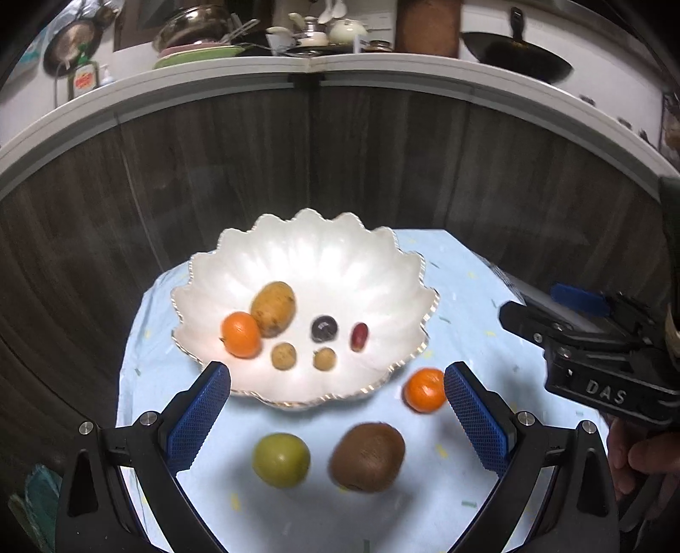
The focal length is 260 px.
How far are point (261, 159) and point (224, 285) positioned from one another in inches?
13.72

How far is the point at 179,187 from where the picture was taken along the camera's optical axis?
0.392 metres

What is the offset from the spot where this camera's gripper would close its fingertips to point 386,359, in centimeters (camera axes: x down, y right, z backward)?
(3.1, 4.8, -11.2)

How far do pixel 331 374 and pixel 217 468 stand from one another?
147 millimetres

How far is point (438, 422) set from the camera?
21.9 centimetres

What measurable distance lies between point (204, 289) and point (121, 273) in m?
0.253

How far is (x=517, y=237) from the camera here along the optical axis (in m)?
0.406

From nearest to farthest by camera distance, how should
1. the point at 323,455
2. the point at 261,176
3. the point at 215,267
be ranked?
the point at 323,455
the point at 215,267
the point at 261,176

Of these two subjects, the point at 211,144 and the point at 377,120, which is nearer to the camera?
the point at 211,144

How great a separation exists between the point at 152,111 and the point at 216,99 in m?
0.129

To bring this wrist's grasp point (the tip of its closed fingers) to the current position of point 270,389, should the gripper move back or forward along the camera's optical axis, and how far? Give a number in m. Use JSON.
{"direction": "forward", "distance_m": 0.095}

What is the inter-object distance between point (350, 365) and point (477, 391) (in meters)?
0.187

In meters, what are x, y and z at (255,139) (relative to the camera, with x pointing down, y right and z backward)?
(-0.321, -0.173, -0.473)

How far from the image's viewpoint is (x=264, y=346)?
10.78 inches

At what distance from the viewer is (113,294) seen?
14.05 inches

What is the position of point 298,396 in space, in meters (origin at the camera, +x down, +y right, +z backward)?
(0.095, -0.034, -0.220)

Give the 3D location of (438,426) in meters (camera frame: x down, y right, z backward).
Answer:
(0.131, 0.099, -0.216)

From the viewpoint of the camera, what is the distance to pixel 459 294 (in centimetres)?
34.8

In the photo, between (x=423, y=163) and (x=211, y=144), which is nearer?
(x=211, y=144)

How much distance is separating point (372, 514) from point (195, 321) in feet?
0.827

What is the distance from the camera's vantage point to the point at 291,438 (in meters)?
0.177

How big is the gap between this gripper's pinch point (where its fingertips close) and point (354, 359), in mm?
142

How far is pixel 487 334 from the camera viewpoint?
29.3 centimetres

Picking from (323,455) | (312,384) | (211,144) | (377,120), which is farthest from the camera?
(377,120)

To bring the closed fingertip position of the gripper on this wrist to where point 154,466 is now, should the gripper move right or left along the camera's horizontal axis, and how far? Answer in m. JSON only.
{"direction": "left", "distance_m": 0.047}

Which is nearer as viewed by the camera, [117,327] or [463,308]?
[463,308]

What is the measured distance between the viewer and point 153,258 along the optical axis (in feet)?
1.346
